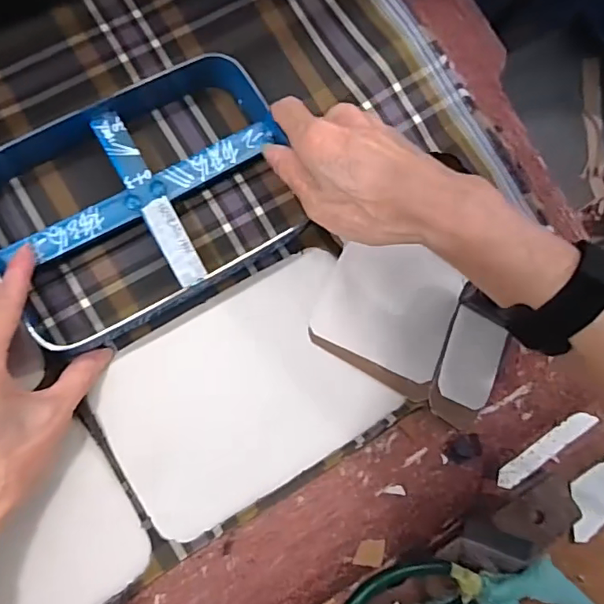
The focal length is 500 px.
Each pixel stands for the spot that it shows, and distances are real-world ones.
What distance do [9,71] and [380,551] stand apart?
0.422 m

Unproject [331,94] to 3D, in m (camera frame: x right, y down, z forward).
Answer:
(0.020, -0.154, 0.389)

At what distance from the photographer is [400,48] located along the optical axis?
0.396 m

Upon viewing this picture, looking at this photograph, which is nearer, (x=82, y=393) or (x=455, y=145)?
(x=82, y=393)

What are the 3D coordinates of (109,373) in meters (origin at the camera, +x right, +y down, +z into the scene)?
(-0.129, 0.048, 0.322)

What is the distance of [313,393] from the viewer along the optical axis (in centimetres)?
35.0

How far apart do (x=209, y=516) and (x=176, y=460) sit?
0.137 feet

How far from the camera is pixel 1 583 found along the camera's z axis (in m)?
0.283

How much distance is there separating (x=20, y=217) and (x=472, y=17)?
1.288 ft

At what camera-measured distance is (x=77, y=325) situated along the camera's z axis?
0.319 m

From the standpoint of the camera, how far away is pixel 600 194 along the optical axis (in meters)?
1.561

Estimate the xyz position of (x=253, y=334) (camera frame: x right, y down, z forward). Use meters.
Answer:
(-0.036, 0.023, 0.350)

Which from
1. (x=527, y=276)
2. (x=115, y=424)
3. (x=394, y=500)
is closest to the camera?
(x=527, y=276)

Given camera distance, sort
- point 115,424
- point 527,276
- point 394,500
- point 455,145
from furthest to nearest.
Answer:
point 455,145 > point 394,500 > point 115,424 > point 527,276

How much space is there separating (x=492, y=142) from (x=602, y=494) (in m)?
0.280

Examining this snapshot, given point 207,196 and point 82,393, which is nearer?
point 82,393

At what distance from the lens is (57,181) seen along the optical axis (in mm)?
338

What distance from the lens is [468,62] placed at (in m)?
0.438

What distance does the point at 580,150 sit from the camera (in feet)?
5.264

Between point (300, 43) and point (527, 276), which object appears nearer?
point (527, 276)

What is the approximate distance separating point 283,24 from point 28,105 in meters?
0.199

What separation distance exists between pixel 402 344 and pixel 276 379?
0.305 feet

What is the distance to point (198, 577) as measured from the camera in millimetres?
311
